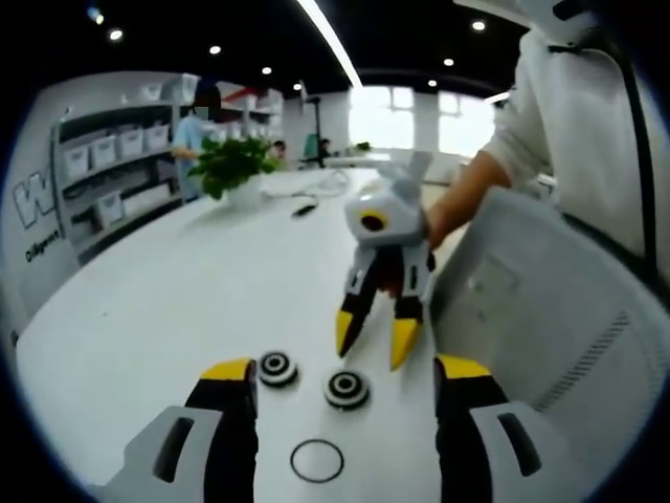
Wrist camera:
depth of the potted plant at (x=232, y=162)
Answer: The potted plant at (x=232, y=162) sits about 65.2 centimeters away.
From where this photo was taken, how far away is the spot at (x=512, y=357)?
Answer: Close to 14.8 centimeters.
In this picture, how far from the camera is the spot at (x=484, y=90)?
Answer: Around 322.2 centimeters.
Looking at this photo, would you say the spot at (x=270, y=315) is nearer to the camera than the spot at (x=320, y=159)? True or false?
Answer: true
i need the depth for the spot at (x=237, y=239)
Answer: About 52.8 centimeters.
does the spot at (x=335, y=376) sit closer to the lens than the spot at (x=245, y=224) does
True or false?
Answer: true
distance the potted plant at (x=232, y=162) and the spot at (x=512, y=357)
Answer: Roughly 84.4 centimeters in a straight line.
